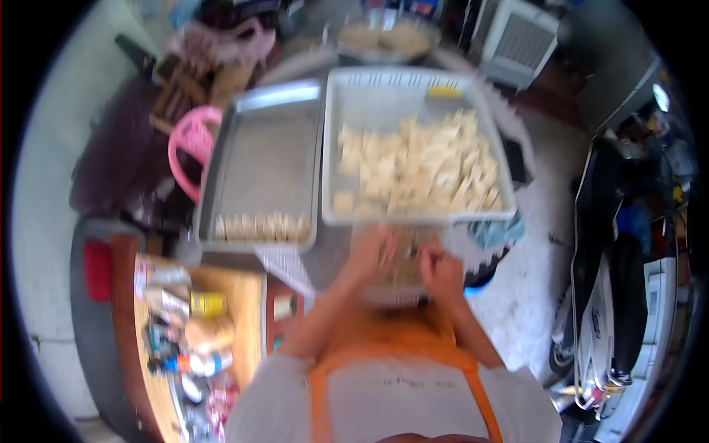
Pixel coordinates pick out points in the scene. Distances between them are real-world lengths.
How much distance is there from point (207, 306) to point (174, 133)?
959 mm

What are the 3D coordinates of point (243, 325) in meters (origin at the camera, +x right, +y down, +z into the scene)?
(-0.366, 0.292, 0.609)

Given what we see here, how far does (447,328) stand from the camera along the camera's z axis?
1.117ft

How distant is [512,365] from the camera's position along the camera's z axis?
0.989 meters

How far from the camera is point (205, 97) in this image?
1.003 m

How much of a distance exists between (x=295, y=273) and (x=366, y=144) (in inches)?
13.65

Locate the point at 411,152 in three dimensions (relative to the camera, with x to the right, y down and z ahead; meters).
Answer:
(0.117, -0.179, 0.476)

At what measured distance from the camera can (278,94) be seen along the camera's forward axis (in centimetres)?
61.8

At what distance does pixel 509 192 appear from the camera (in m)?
0.474

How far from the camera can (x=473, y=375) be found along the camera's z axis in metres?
0.212

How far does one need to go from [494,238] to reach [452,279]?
0.739ft

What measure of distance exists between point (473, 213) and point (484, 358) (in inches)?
12.43

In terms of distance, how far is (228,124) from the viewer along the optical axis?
55.4cm

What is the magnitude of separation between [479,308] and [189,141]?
183.4 cm

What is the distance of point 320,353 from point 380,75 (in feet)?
2.421

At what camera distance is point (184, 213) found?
117.3cm

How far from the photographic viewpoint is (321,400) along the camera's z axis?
0.191 meters

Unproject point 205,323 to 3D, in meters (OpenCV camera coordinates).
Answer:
(-0.423, 0.249, 0.484)
